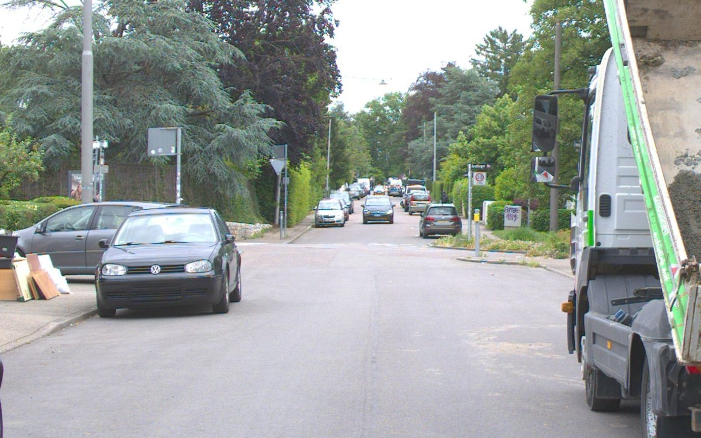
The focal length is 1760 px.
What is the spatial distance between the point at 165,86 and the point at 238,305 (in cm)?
4902

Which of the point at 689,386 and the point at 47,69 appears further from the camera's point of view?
the point at 47,69

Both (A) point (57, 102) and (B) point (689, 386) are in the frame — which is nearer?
(B) point (689, 386)

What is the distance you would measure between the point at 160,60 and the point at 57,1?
217 inches

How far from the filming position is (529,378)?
14884mm

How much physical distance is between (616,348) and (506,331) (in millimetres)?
8796

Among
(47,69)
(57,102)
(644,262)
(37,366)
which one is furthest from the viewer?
(47,69)

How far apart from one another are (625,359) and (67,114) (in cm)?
6042

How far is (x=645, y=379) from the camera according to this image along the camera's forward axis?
9.94 meters

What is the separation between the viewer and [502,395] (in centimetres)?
1363

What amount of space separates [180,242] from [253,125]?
52349 millimetres

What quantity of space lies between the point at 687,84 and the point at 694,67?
240mm

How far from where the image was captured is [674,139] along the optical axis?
9619 millimetres

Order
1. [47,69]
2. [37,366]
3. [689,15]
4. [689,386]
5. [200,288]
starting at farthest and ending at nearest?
[47,69]
[200,288]
[37,366]
[689,15]
[689,386]

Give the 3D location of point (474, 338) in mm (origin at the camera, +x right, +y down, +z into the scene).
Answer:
(1340, 1280, 19072)

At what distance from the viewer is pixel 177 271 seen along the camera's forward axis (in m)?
22.8

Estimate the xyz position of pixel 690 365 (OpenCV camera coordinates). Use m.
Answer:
(1.54, 0.66, 7.96)

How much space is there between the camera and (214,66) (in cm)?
7258

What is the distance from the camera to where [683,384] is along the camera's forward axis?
8831 millimetres

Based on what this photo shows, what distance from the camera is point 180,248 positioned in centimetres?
2351

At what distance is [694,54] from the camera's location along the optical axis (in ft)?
34.2

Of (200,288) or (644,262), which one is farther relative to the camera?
(200,288)

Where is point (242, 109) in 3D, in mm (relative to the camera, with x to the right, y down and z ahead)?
(-4609, -4653, 75745)
